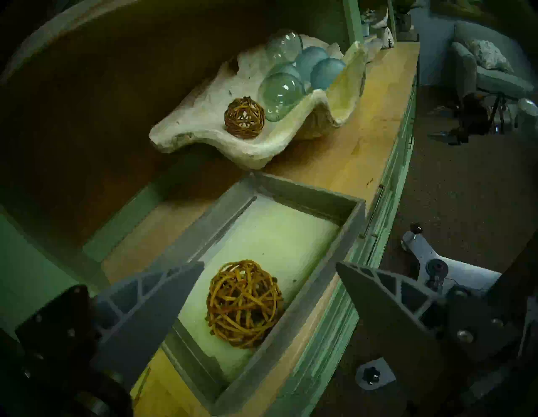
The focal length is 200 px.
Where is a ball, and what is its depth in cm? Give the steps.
Location: (244, 303)
Edge pixels: (217, 337), (266, 271)
Span in pixels = √((266 − 217)² + (337 − 271)²) = 82 px
Physical span ≈ 7.8 cm
Distance = focal length × physical span / span in pixels = 200 × 7.8 / 82 = 19.0 cm
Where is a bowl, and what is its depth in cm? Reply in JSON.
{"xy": [201, 116], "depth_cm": 39.3}
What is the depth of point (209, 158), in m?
0.57
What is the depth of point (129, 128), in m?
0.41
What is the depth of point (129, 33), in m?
0.31
